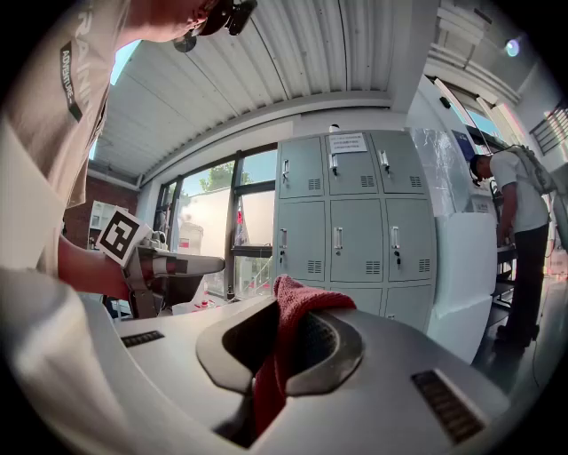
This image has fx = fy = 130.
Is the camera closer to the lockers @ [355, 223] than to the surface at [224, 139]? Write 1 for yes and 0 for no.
1
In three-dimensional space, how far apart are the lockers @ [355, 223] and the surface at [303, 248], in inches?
Around 11.7 inches, point to point.
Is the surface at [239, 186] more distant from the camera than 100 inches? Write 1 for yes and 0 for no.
0
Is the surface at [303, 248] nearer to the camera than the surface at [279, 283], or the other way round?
Going with the surface at [279, 283].
